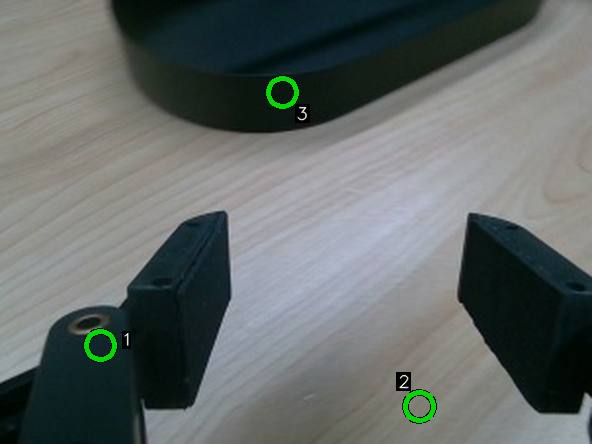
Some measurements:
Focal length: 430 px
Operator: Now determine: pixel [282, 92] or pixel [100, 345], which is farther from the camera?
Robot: Pixel [282, 92].
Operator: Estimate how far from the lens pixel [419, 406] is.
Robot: 127 mm.
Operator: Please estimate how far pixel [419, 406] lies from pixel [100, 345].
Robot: 101 mm.
